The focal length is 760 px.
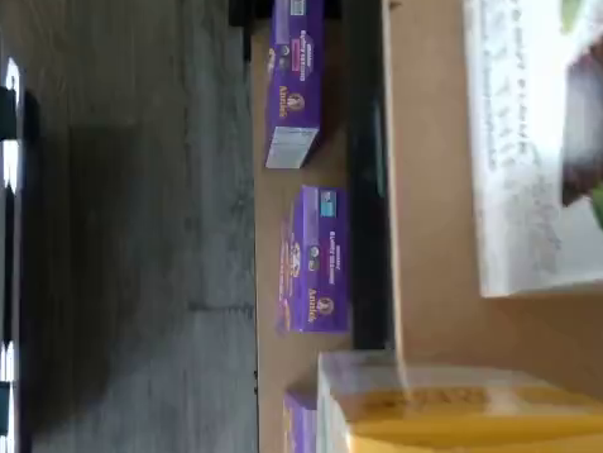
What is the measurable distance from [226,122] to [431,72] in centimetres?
75.6

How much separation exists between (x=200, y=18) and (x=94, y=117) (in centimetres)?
19.5

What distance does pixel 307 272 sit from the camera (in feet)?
2.343

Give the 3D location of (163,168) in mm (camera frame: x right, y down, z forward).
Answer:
(-180, -75, 995)

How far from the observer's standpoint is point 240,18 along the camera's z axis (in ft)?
3.262

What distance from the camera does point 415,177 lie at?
27.1 cm

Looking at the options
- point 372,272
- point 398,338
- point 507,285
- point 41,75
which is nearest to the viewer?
point 507,285

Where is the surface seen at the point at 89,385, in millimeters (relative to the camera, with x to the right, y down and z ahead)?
(-266, 198, 942)

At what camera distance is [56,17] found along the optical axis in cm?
101.0

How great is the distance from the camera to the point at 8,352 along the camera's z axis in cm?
65.4

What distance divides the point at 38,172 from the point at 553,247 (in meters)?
0.864

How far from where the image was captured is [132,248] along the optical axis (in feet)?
3.198

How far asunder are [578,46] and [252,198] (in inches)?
32.40

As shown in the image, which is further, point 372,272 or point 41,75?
point 41,75

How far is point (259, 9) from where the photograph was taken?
0.940 metres

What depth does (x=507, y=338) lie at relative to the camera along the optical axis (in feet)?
0.868

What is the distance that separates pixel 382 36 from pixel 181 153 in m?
0.737

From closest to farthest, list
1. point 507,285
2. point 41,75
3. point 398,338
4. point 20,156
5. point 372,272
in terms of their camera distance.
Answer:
point 507,285 → point 398,338 → point 372,272 → point 20,156 → point 41,75

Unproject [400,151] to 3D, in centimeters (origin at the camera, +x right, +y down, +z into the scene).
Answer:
(3.5, -2.7, 27.1)

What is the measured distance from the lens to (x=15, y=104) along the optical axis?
2.066 feet

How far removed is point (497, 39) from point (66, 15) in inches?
34.66

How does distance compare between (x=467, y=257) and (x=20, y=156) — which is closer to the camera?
(x=467, y=257)

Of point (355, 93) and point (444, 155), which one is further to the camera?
point (355, 93)
